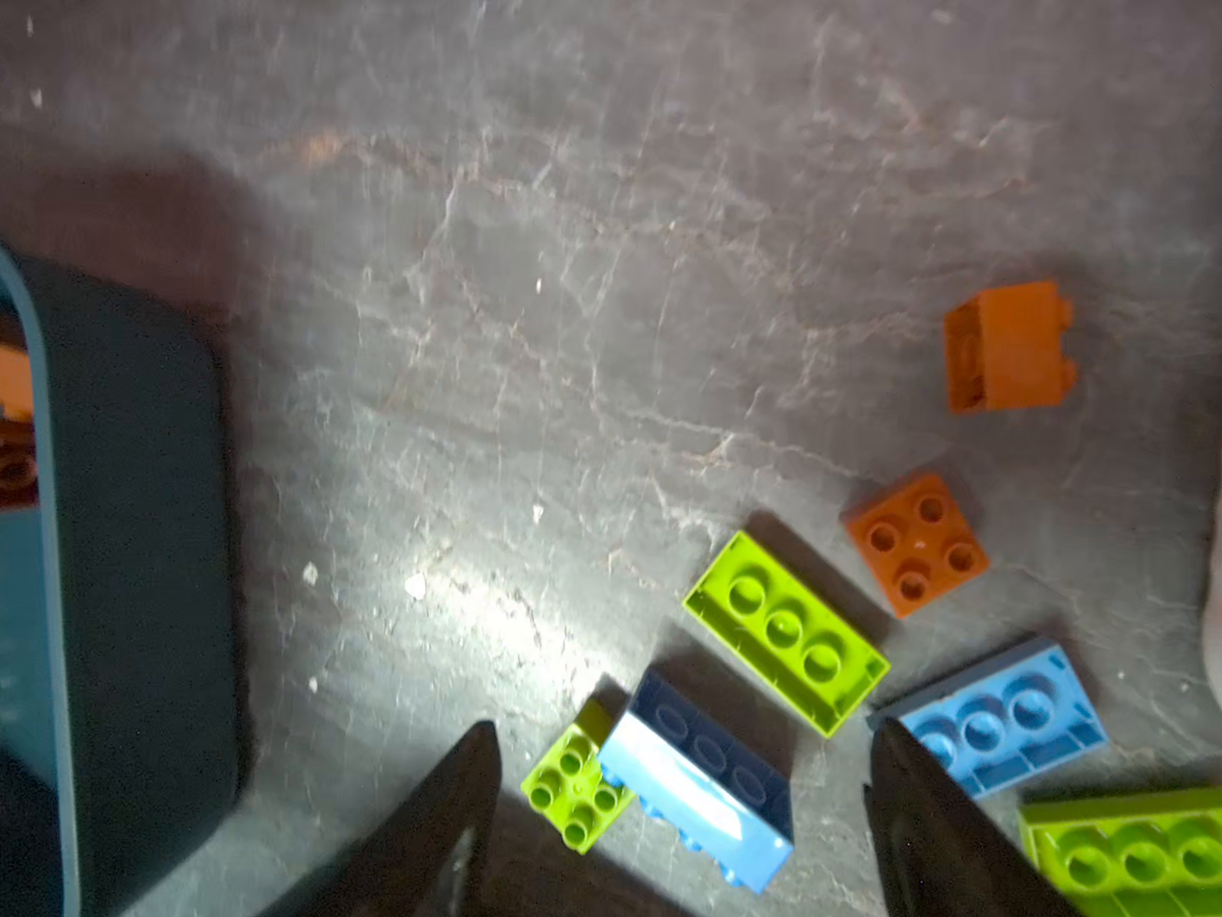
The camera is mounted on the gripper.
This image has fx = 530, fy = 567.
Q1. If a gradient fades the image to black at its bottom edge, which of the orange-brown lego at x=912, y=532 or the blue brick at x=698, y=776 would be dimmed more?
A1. the blue brick

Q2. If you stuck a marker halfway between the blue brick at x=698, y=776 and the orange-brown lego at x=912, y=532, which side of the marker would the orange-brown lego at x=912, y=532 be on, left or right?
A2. right

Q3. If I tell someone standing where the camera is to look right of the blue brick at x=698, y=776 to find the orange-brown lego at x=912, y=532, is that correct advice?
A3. yes

